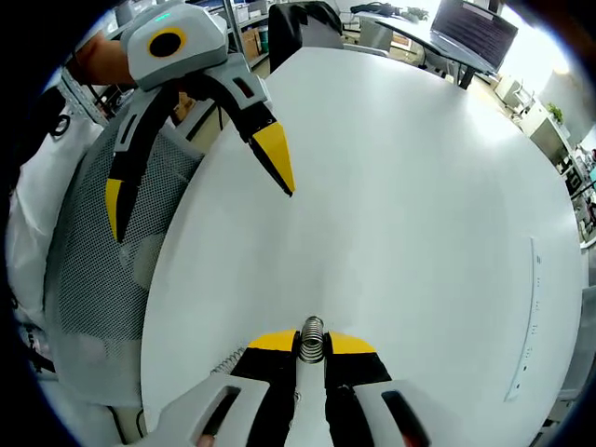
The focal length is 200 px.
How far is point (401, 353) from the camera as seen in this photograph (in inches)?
6.34

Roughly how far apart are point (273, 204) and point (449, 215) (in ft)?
0.712

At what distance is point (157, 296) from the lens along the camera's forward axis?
0.188 metres

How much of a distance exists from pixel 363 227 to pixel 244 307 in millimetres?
148

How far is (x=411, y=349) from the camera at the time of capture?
0.161 meters

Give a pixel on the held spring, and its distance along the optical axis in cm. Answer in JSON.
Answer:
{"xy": [312, 340], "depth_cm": 10.2}

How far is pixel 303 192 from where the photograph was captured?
217 mm

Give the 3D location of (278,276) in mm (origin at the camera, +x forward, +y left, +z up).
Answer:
(192, 28, -38)

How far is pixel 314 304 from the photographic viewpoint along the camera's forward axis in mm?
182

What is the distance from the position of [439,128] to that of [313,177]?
0.254 meters

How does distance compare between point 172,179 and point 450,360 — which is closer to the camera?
point 450,360

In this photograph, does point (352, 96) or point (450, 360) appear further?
point (352, 96)

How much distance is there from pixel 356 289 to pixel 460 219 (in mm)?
169

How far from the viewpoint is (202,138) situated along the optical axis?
1.232 meters

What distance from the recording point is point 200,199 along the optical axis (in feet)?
0.729

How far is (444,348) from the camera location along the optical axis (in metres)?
0.156

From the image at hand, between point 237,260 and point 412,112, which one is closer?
point 237,260

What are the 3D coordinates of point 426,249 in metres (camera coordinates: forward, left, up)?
(0.191, -0.132, -0.013)
